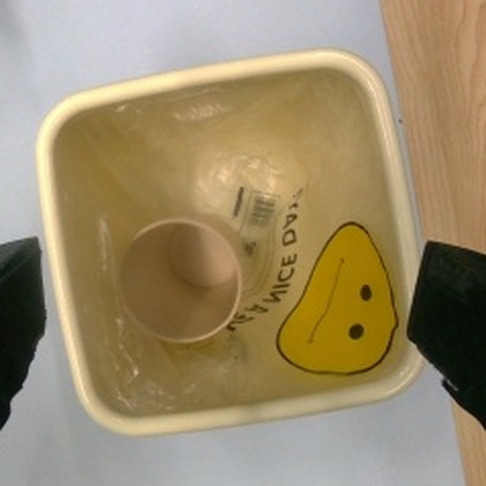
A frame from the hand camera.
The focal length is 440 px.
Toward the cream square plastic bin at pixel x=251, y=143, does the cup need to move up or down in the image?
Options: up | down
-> up
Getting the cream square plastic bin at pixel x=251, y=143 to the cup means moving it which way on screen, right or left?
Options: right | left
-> left
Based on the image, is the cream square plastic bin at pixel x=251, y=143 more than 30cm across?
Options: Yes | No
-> No
